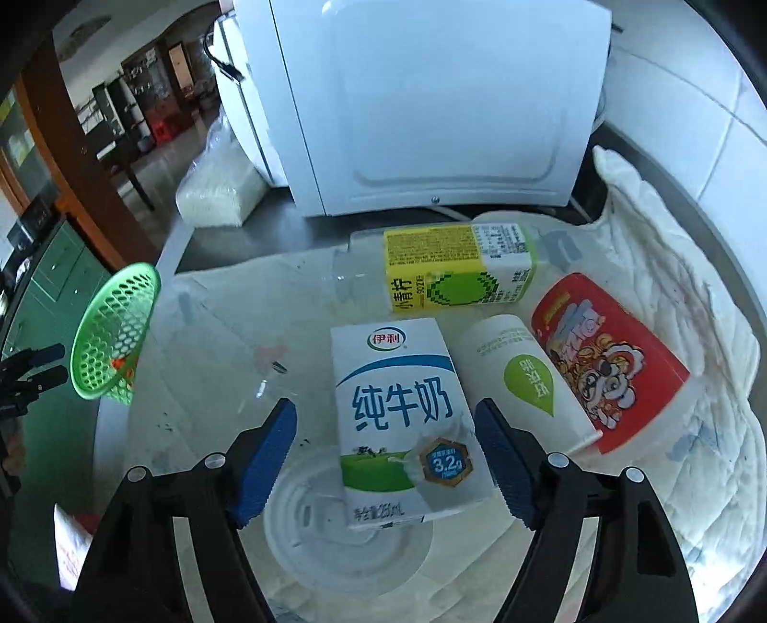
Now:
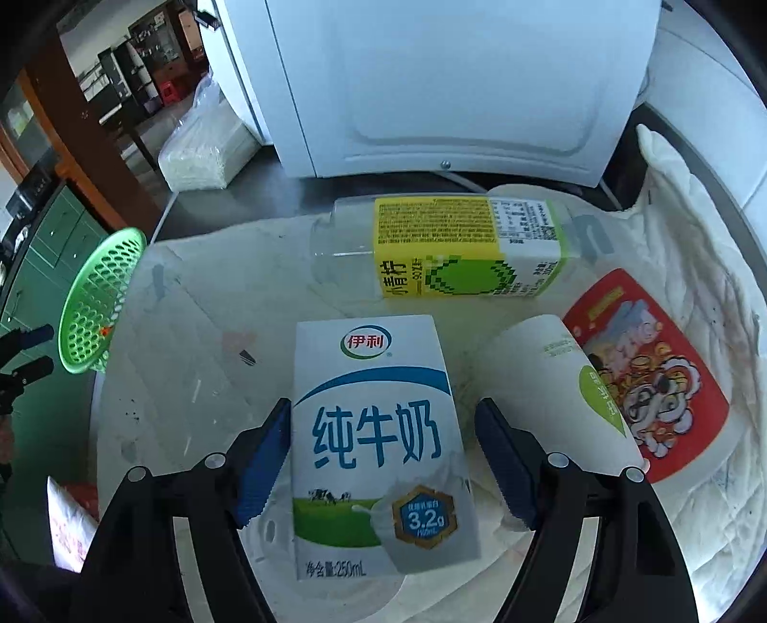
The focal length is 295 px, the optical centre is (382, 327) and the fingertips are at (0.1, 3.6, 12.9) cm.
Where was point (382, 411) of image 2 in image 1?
[404, 387]
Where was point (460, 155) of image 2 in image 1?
[447, 190]
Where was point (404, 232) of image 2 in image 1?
[408, 255]
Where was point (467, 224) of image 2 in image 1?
[456, 246]
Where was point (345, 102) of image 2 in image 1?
[352, 147]
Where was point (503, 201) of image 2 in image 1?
[483, 227]
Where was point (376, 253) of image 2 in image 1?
[387, 273]
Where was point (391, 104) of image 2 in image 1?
[389, 150]
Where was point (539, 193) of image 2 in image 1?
[514, 217]
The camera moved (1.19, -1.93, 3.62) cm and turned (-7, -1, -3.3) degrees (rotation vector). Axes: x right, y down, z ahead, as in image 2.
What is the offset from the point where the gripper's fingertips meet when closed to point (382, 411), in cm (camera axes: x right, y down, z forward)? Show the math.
Same point in image 1: (404, 387)
Lens distortion: small
Corrected for the turn = (404, 387) rotated by (7, 1, 3.3) degrees = (406, 352)
Parallax in y = 352 - 411 = -59 px
Pixels from centre = 352 - 327 = 25 px
Depth = (focal length * move down - pixels from centre * move ahead) / parallax = (295 * (-1.93) - 25 * 3.62) / (-59) = (-569.35 - 90.5) / (-59) = -659.85 / (-59) = 11.2 cm
Right of the camera = (x - centre x) * depth / focal length = (382 - 382) * 11.2 / 295 = 0.0 cm
Down from the camera = (y - centre y) * depth / focal length = (411 - 327) * 11.2 / 295 = 3.2 cm
Offset = (right, down, depth) - fingertips = (0.0, 3.2, 11.2) - (0.1, 3.6, 12.9) = (-0.1, -0.4, -1.7) cm
Would closing now pinch that exact spot? yes
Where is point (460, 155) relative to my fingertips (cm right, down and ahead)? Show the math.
Same point in image 1: (447, 190)
Lens distortion: too large to triangulate
Estimated depth ~ 20.1 cm
Right of the camera ~ 6.2 cm
Down from the camera ~ -13.8 cm
Offset = (right, down, depth) - fingertips = (6.2, -13.8, 20.1) - (0.1, 3.6, 12.9) = (6.1, -17.4, 7.2) cm
Would closing now pinch that exact spot? no
